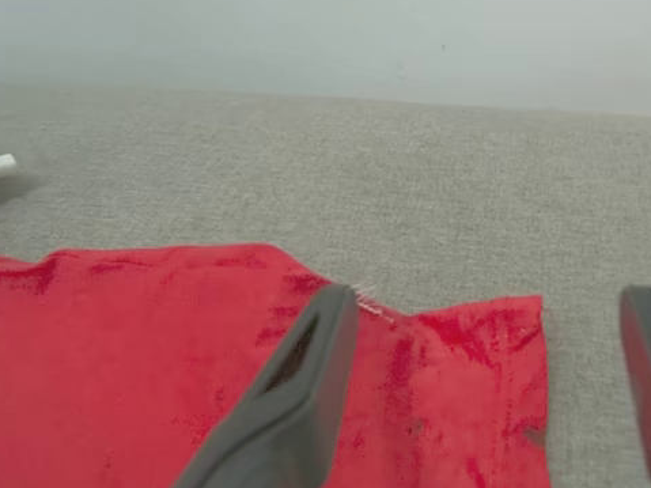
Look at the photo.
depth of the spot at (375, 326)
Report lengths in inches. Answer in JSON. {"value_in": 9.1}
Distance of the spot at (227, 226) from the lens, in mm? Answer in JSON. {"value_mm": 323}
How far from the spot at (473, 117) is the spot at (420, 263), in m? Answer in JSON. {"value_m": 0.147}
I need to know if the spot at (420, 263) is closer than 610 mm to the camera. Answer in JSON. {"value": true}
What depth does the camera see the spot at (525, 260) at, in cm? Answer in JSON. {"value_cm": 27.4}
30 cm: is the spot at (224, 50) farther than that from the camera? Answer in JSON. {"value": true}
